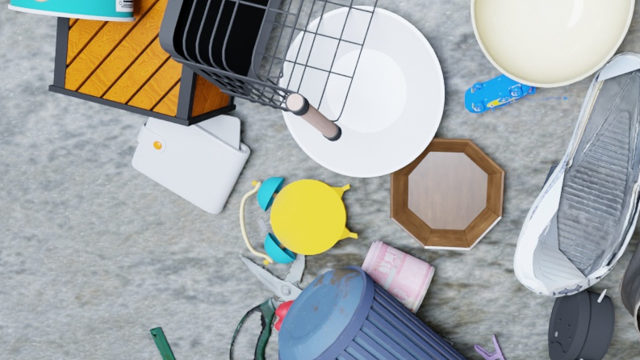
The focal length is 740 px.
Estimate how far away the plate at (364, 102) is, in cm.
79.0
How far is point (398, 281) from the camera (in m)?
0.807
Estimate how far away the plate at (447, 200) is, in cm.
82.1
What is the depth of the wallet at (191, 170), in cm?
82.9
